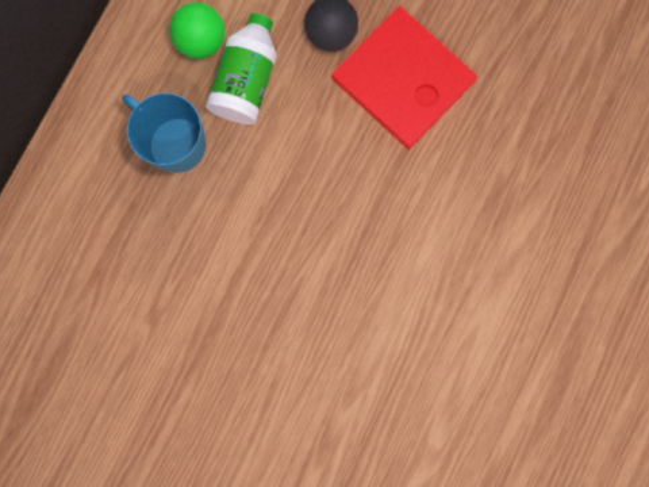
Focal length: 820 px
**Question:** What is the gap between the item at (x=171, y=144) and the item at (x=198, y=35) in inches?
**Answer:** 2.5

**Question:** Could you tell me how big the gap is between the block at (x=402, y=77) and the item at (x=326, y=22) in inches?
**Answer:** 0.4

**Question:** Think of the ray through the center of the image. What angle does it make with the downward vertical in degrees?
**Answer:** 8

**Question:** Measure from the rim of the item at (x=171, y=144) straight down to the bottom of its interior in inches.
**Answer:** 3.0

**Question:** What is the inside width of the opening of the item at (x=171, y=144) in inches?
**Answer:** 3.2

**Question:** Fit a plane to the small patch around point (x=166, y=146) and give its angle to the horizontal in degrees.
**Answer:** 0

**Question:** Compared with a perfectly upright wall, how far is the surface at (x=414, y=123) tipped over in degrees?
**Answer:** 90

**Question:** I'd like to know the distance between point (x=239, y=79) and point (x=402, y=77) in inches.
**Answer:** 7.7

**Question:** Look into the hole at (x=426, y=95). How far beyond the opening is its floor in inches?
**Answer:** 0.5

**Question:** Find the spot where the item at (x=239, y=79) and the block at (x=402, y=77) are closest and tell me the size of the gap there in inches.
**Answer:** 2.8

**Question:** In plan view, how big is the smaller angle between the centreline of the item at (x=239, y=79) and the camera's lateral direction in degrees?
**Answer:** 73

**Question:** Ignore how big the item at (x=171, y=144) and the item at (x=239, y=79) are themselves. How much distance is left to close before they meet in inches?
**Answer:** 0.6

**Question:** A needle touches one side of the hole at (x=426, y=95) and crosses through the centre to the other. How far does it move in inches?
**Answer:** 1.2

